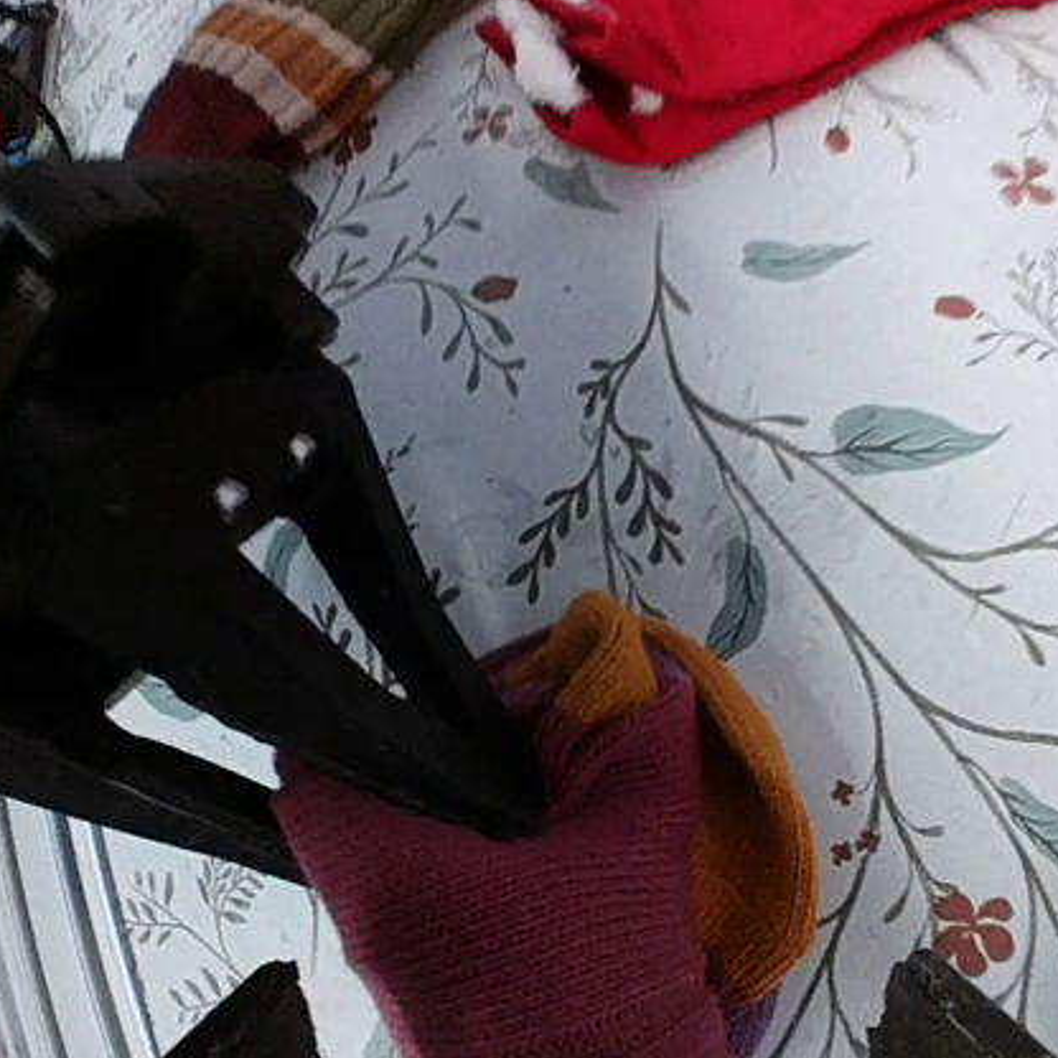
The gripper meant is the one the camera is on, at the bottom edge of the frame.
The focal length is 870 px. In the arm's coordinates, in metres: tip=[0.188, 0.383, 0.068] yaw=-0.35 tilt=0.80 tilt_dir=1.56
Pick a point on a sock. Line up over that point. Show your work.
Sock: pixel (647, 62)
Where the gripper would land: (623, 993)
Gap right in the image ≈ 0.008 m
Gap up in the image ≈ 0.173 m
Image right, in the arm's axes = (cos(yaw), sin(yaw)) = (cos(-0.35), sin(-0.35)) = (0.939, -0.343)
Image up, in the arm's axes = (-sin(yaw), cos(yaw)) = (0.343, 0.939)
Move = gap right × image right + gap up × image up = 0.008 × (0.939, -0.343) + 0.173 × (0.343, 0.939) = (0.067, 0.160) m
Target = tip + move = (0.188, 0.383) + (0.067, 0.160) = (0.255, 0.543) m
Distance to move = √(0.067² + 0.160²) = 0.173 m
Already lined up (within 0.02 m)? 0.173 ≥ 0.02, so no
